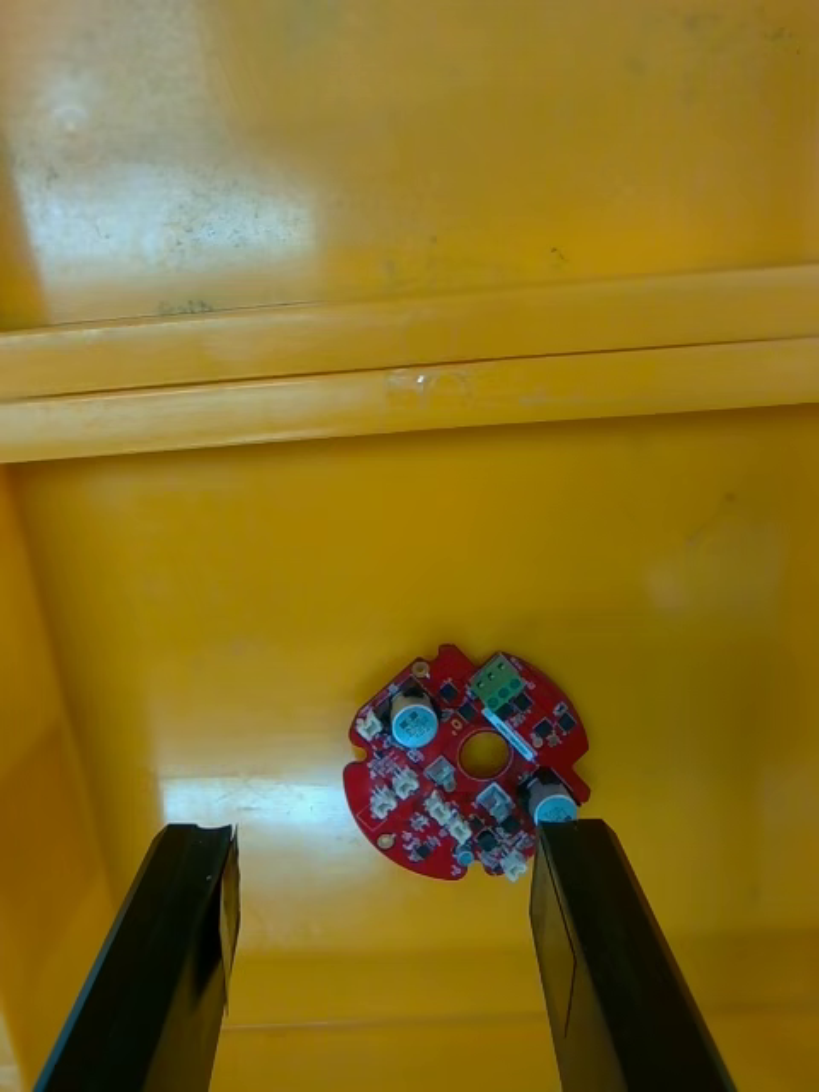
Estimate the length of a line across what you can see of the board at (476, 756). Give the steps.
Real size ≈ 9.1 cm
Opposite edges: (381, 852), (552, 680)
Size in pixels = √((552 − 381)² + (852 − 680)²) = 243 px
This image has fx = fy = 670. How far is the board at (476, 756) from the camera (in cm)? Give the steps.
Distance = focal length × real size ÷ size in pixels = 670 × 9.1 ÷ 243 = 25.1 cm
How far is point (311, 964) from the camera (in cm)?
28.9
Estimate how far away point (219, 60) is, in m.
0.197
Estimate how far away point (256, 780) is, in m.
0.265
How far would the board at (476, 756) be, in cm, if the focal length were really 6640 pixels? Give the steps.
Distance = focal length × real size ÷ size in pixels = 6640 × 9.1 ÷ 243 = 248.7 cm
